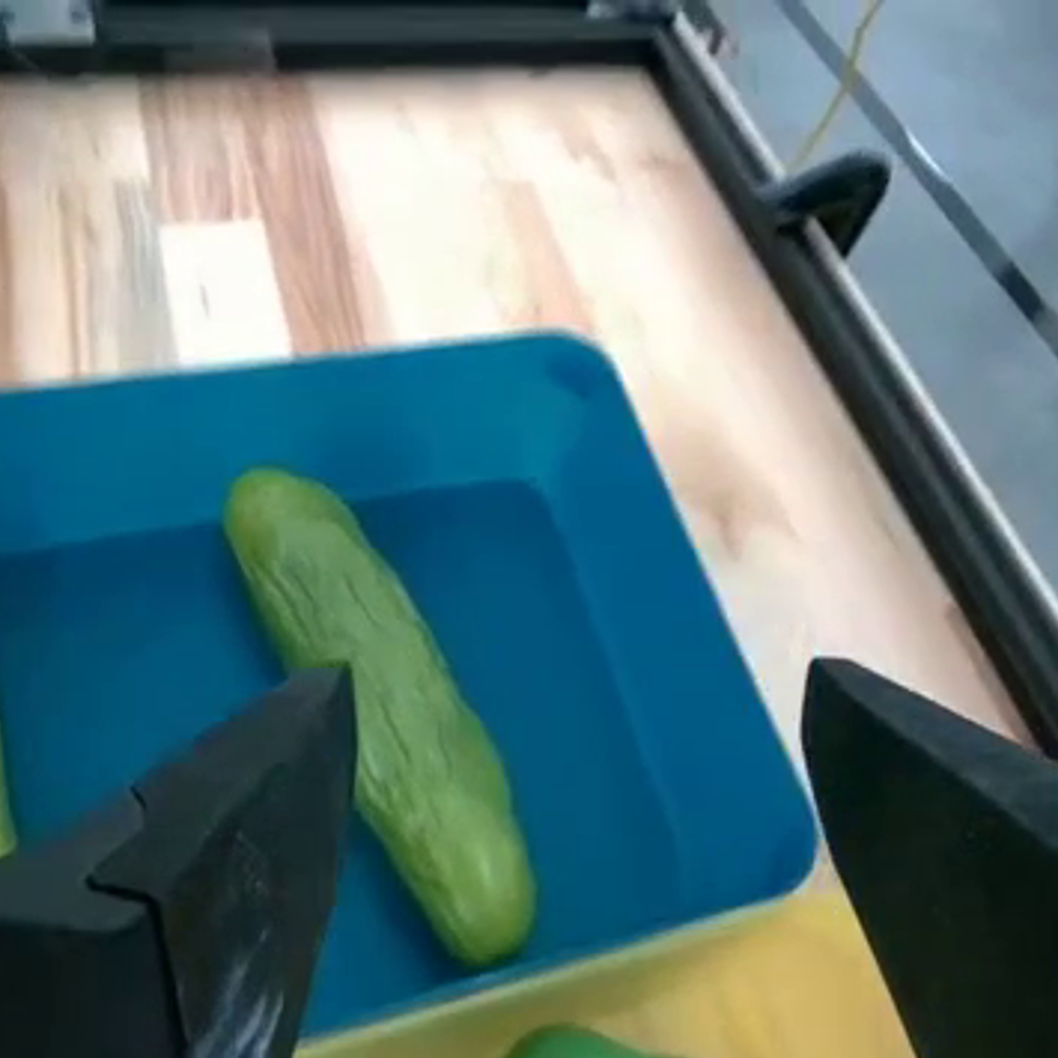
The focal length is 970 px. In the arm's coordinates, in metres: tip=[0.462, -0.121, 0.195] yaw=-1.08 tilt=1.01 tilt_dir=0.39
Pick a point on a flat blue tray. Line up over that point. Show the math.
Flat blue tray: pixel (675, 645)
Going straight down, the gripper lands at: (437, 978)
Gap right in the image ≈ 0.072 m
Gap up in the image ≈ 0.101 m
Image right, in the arm's axes = (cos(yaw), sin(yaw)) = (cos(-1.08), sin(-1.08)) = (0.471, -0.882)
Image up, in the arm's axes = (-sin(yaw), cos(yaw)) = (0.882, 0.471)
Move = gap right × image right + gap up × image up = 0.072 × (0.471, -0.882) + 0.101 × (0.882, 0.471) = (0.123, -0.016) m
Goal = tip + move = (0.462, -0.121) + (0.123, -0.016) = (0.585, -0.137) m
Length of the move = √(0.123² + (-0.016)²) = 0.124 m
Lined up to begin with (within 0.02 m)? 0.124 ≥ 0.02, so no
